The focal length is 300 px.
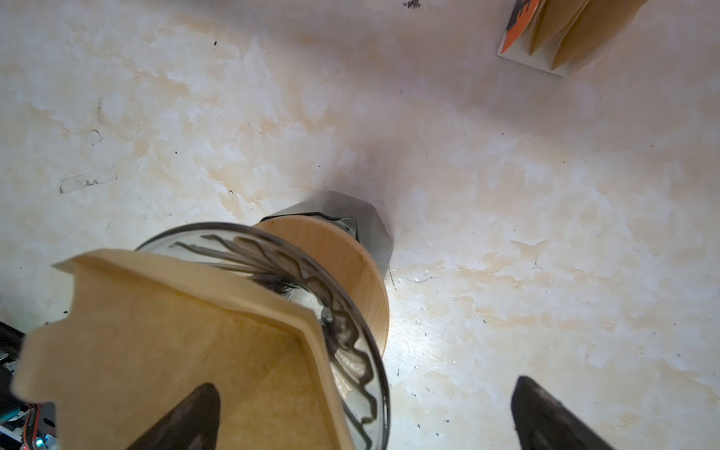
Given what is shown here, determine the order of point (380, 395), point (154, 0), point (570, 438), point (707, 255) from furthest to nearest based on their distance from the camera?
point (154, 0), point (707, 255), point (380, 395), point (570, 438)

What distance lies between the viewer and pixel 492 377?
25.2 centimetres

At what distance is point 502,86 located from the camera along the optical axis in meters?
0.22

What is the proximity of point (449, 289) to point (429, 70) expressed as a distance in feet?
0.54

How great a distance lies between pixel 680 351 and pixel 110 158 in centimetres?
50.8

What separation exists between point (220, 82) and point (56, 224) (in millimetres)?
225

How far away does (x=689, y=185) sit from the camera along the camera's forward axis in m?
0.21

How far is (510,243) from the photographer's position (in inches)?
9.25

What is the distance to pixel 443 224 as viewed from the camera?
0.24 meters

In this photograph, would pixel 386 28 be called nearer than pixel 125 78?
Yes

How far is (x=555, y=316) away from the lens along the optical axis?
0.776 feet

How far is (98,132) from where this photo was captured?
28.3cm

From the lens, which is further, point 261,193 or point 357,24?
point 261,193

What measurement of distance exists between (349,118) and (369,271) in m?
0.14

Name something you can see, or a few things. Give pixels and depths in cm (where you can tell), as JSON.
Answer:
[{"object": "orange label", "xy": [526, 11], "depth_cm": 18.5}, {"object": "brown paper coffee filter", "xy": [171, 342]}, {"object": "glass dripper", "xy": [346, 342]}]

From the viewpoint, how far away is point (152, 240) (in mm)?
101

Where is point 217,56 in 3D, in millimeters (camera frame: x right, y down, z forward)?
(-119, -133, 253)

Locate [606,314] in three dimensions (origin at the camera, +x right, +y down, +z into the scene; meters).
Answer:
(0.194, 0.066, 0.230)
